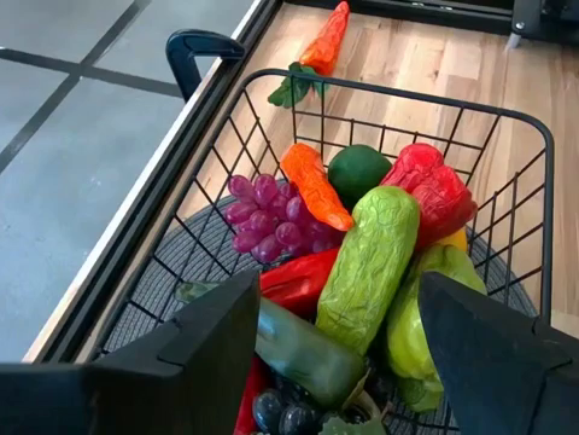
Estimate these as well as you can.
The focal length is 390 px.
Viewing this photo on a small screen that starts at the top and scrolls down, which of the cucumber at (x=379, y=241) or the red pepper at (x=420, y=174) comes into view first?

The red pepper.

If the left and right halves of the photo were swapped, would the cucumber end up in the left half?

Yes.

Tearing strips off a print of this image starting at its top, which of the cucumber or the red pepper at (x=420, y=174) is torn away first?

The red pepper.

